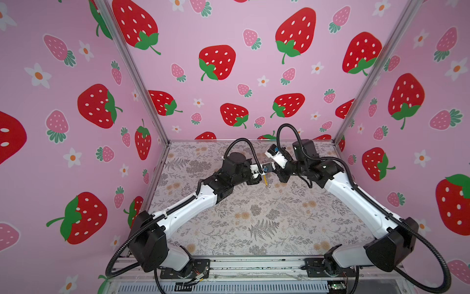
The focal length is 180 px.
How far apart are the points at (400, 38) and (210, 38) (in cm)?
82.9
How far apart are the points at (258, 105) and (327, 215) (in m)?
0.71
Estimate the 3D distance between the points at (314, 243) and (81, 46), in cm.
120.0
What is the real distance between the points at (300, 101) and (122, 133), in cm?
94.3
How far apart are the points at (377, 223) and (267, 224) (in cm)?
52.0
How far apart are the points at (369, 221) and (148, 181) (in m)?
1.06
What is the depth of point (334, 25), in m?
0.77
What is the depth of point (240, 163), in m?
0.58
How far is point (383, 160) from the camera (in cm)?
85.6
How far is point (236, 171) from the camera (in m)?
0.60
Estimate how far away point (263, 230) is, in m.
0.86
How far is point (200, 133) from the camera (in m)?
1.24
